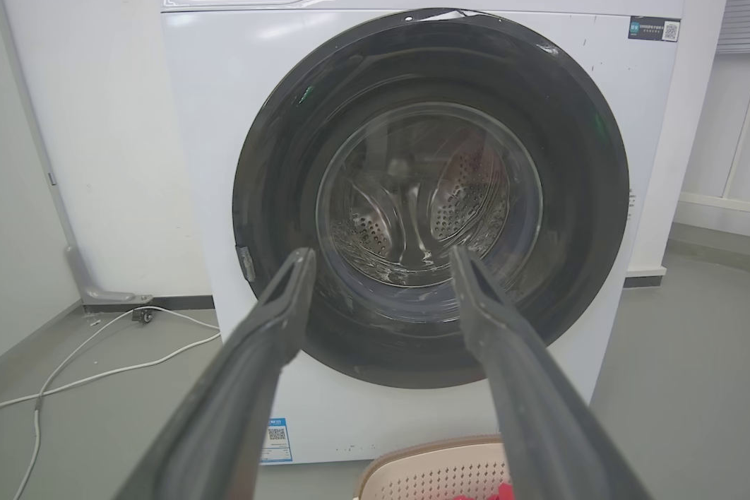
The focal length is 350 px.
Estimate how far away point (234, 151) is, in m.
0.42
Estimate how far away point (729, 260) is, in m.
1.38
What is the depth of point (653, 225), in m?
1.15
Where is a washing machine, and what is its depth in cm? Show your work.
Pixel: (412, 123)
Edges: (199, 227), (635, 227)
Size in the image = 635 - 199 = 436 px
Physical size ≈ 59.5 cm
Distance from the camera = focal length · physical size / size in the image = 350 · 59.5 / 436 = 47.8 cm
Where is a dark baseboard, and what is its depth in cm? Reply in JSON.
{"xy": [180, 303], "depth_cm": 112.0}
